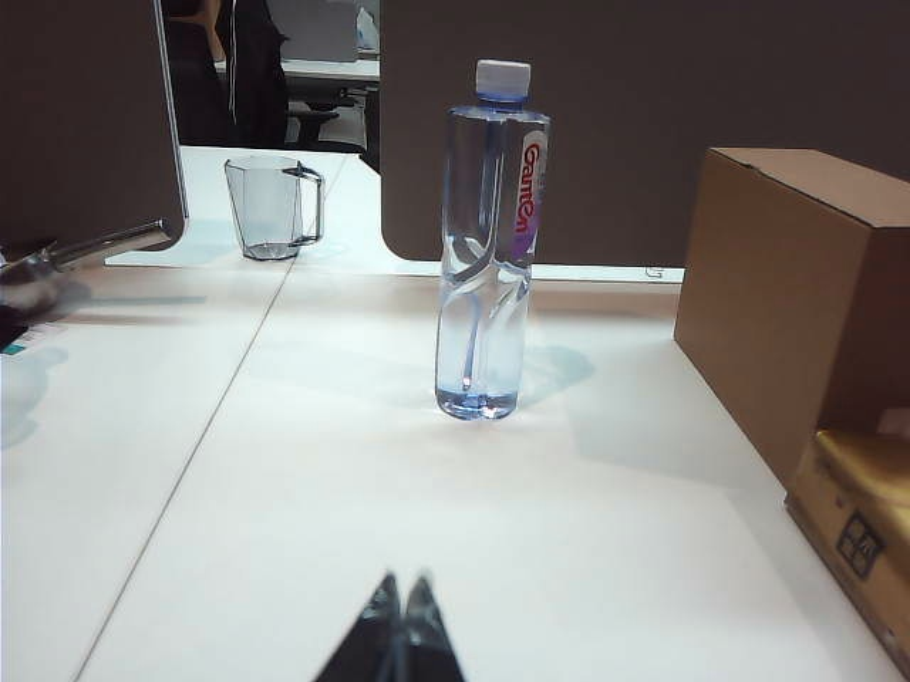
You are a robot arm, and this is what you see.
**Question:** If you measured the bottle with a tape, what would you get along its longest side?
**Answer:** 0.235 meters

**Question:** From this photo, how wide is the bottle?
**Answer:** 0.061 meters

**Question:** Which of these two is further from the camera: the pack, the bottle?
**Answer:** The bottle

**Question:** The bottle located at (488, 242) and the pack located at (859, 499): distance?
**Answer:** 0.245 meters

